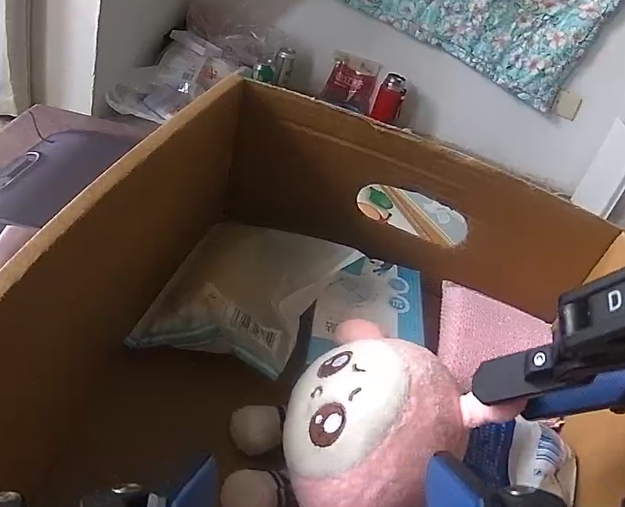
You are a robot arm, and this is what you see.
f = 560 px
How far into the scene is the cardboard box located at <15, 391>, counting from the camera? Looks like 18.7 centimetres.
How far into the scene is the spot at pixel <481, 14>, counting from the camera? Looks like 157.8 centimetres.
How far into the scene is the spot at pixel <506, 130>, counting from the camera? Looks like 178.1 centimetres.
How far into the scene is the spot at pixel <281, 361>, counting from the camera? Looks like 29.7 centimetres.
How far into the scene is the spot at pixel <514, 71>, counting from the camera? Looks like 164.3 centimetres.
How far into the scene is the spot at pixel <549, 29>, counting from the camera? Looks like 153.9 centimetres.
